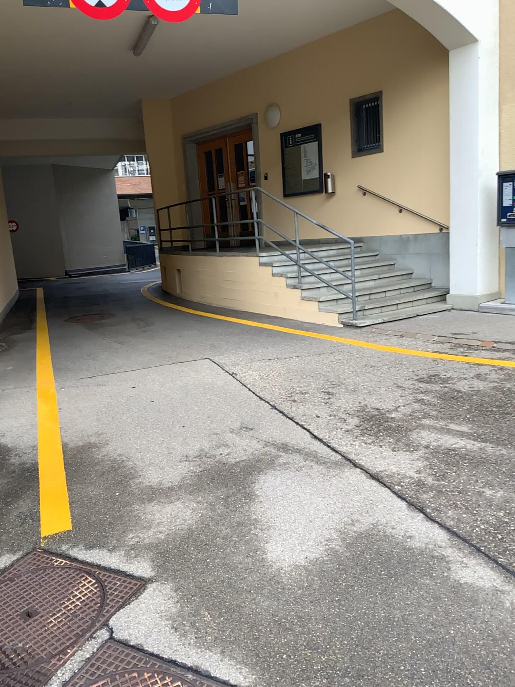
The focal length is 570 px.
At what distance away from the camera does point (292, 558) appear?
102 inches

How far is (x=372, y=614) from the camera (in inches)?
86.7

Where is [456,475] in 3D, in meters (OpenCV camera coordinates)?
(1.13, 0.79, 3.22)

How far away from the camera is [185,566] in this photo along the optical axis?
101 inches

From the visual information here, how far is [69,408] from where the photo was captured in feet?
15.4

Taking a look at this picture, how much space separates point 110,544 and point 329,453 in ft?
4.81

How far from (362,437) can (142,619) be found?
78.3 inches

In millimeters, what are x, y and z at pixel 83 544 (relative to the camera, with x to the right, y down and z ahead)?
(-852, 1027, 2805)

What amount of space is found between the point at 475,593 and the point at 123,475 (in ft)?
6.86

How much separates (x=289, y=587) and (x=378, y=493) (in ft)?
2.97

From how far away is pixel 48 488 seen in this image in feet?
9.25

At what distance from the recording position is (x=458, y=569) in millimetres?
2441

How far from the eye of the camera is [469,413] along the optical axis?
4.11m

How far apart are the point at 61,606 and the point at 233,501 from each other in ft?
3.36

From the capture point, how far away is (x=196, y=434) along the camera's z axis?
404 centimetres

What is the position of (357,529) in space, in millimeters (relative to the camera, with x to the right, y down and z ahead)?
(492, 943, 2793)

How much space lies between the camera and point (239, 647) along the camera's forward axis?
2.09 m
